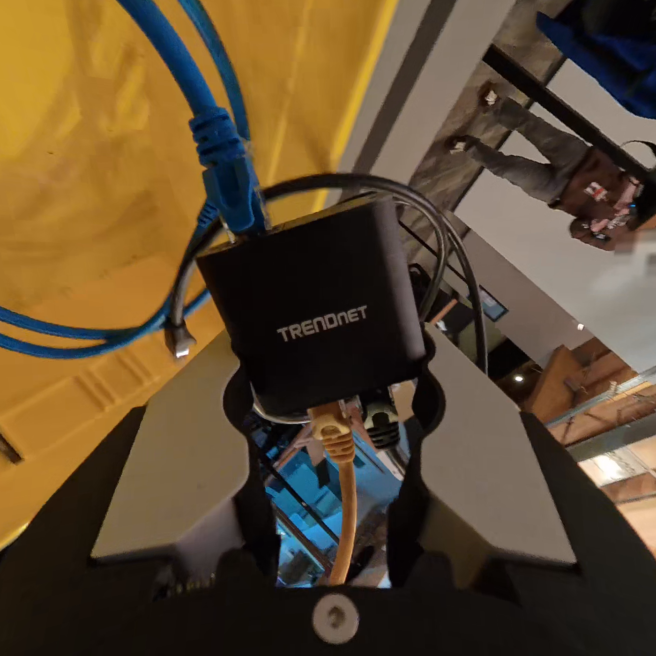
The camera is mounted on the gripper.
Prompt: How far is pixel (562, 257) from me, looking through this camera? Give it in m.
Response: 4.193 metres

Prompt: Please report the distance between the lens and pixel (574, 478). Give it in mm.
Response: 71 millimetres

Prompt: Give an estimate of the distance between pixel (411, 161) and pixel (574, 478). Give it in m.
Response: 0.525 metres

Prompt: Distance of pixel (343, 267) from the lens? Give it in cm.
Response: 10.2 centimetres

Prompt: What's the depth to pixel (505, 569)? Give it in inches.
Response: 2.2 inches

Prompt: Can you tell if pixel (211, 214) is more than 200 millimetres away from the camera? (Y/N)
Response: N

